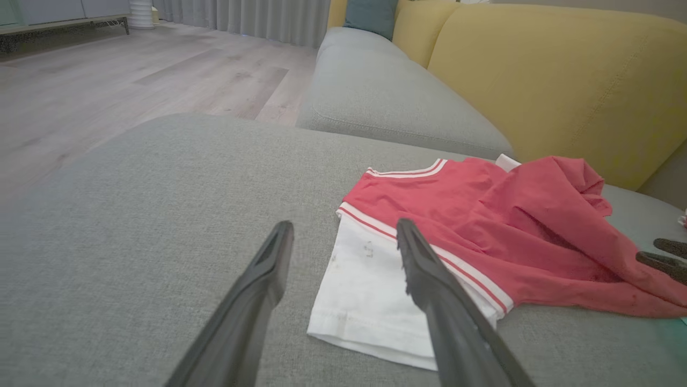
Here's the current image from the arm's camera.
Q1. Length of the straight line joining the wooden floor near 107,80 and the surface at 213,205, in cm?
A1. Estimated: 174.0 cm.

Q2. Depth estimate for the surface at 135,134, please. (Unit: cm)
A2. It's about 33.7 cm away.

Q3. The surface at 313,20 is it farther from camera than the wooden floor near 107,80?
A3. yes

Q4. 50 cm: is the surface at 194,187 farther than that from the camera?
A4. no

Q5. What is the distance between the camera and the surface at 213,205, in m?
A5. Around 0.239 m.

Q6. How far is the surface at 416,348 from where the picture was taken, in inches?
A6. Roughly 6.7 in from the viewpoint.

